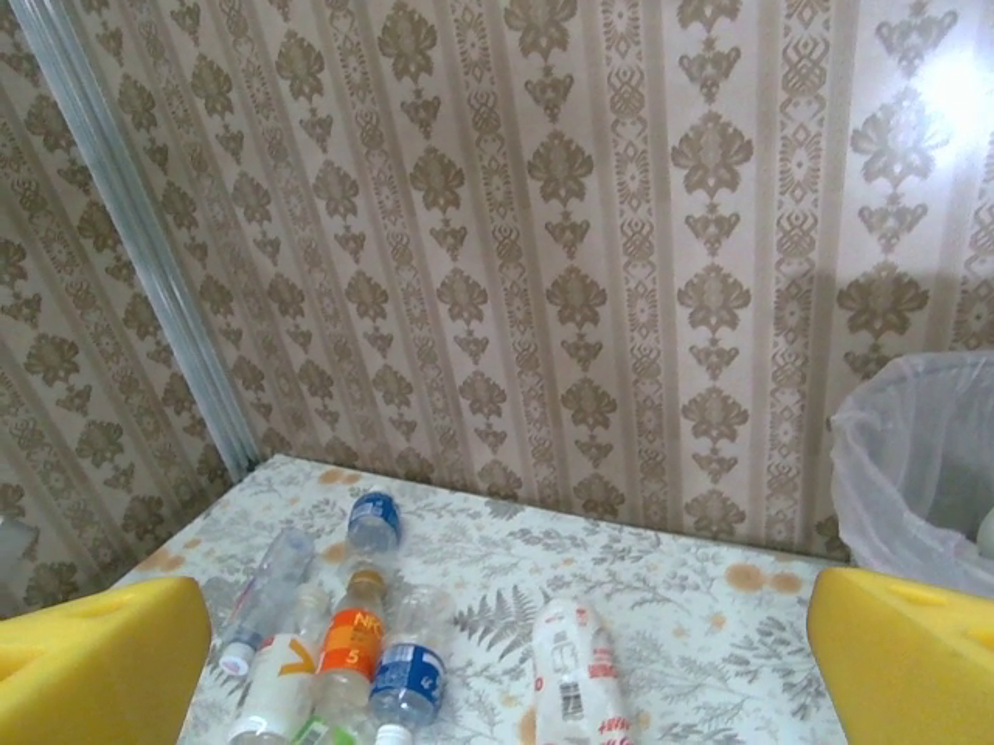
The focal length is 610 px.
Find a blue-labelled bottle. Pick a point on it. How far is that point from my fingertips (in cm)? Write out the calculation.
Where the fingertips would meet: at (509, 602), depth ≈ 9.3 cm
Blue-labelled bottle: at (409, 683), depth ≈ 54.2 cm
Ahead = object depth − fingertip depth = 54.2 − 9.3 = 44.9 cm
Right of the fingertips ≈ -8.4 cm
Down from the fingertips ≈ 24.5 cm
Straight-line distance = √(ahead² + right² + down²) = √(44.9² + (-8.4)² + 24.5²) = 51.8 cm
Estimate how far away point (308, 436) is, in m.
0.98
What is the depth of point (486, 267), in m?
0.68
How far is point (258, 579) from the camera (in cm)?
70.3
